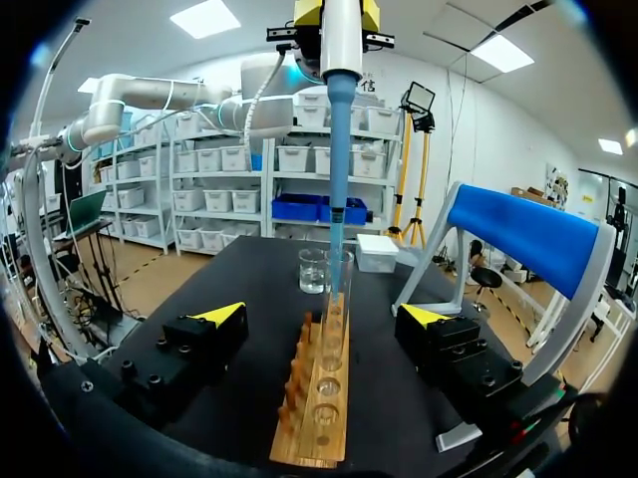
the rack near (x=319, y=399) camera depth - 0.5 feet
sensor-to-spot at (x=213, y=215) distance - 6.4 feet
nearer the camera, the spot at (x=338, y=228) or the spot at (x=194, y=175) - The spot at (x=338, y=228)
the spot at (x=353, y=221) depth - 6.0 feet
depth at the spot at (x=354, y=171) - 5.8 feet
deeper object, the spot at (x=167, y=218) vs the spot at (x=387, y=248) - The spot at (x=167, y=218)
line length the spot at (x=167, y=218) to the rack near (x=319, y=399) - 9.8 feet
